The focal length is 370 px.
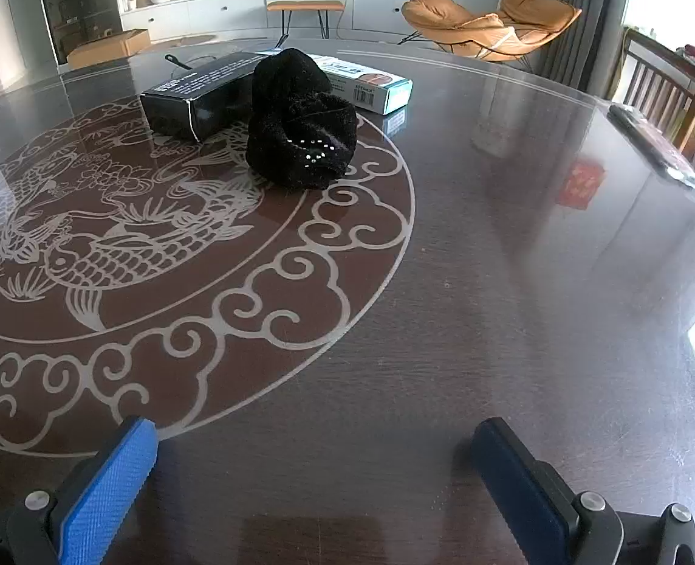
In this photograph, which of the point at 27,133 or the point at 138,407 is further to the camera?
the point at 27,133

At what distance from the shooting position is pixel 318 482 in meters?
0.10

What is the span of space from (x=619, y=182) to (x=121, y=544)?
388 millimetres

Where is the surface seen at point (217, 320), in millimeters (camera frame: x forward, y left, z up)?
(136, 49, -14)

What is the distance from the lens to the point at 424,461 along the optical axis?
0.11 meters

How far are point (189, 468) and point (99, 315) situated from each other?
0.08 m

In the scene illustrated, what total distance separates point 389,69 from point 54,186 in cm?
33.0

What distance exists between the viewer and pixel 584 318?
151 mm

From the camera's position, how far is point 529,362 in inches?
5.30

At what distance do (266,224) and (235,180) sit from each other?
44 millimetres

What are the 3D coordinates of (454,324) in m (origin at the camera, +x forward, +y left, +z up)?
(0.144, -0.042, -0.016)

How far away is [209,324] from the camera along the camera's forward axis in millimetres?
135

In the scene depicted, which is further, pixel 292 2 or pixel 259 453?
pixel 292 2

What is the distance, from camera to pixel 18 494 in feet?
0.26

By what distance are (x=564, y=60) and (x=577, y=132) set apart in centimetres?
220.1

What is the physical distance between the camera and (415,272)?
16.0 centimetres

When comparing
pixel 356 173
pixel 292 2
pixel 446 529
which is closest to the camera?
pixel 446 529

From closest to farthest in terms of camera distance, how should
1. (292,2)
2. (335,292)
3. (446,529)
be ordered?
1. (446,529)
2. (335,292)
3. (292,2)

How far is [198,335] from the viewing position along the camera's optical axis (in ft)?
0.43

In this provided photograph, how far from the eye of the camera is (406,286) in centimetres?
15.4

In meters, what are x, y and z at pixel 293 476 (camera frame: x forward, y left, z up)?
(0.102, 0.015, -0.058)

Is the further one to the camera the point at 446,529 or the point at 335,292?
the point at 335,292

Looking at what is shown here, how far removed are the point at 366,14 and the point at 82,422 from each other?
2687 millimetres
